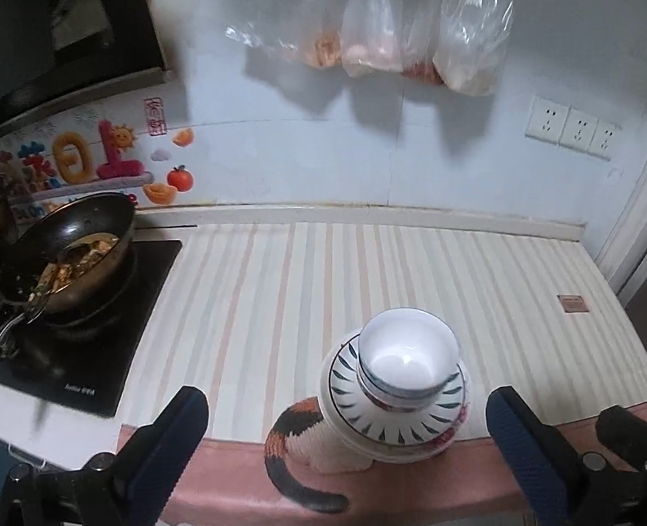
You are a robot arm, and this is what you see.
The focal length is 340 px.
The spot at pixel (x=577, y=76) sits 45.6 centimeters from the camera.
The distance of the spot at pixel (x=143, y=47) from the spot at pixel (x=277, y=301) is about 47.5 centimeters.
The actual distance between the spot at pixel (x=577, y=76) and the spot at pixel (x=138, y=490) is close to 79.2 centimeters.
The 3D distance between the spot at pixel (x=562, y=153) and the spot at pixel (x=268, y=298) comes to 67.4 centimeters.
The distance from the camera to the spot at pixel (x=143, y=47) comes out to 39.1 centimeters.
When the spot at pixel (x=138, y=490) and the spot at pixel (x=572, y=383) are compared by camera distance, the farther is the spot at pixel (x=572, y=383).
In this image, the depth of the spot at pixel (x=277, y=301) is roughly 56.7 centimeters.
